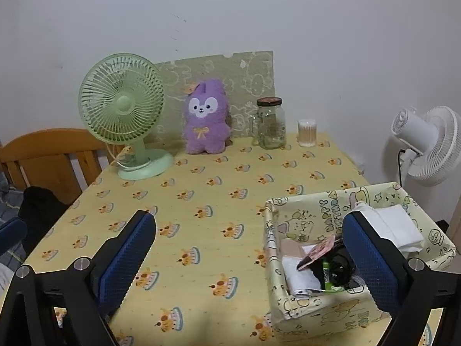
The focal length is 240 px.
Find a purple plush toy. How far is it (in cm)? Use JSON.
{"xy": [207, 130], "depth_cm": 67.5}
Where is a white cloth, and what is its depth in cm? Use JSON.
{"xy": [393, 223], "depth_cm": 22.0}
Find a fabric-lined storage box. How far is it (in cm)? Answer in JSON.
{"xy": [304, 218], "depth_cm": 30.0}
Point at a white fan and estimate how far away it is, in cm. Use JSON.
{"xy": [434, 137], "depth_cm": 60.8}
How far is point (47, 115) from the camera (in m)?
0.736
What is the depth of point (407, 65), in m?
0.712
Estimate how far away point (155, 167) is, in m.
0.612
